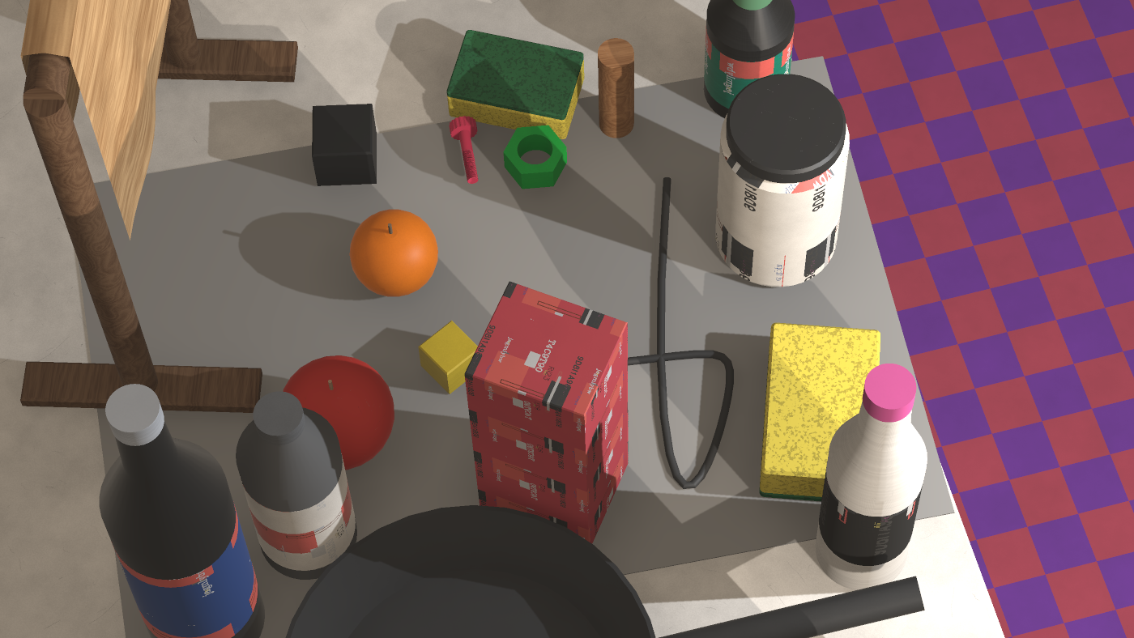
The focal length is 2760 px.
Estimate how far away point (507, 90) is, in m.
1.939
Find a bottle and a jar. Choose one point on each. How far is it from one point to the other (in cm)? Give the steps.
Bottle: at (296, 487), depth ≈ 168.5 cm
Jar: at (781, 180), depth ≈ 177.2 cm
Gap across the image ≈ 35.9 cm
Depth gap = 177.2 - 168.5 = 8.7 cm
Total distance = √(gap across the image² + depth gap²) = √(35.9² + 8.7²) = 36.9 cm
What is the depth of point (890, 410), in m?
1.592
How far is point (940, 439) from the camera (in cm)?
259.2
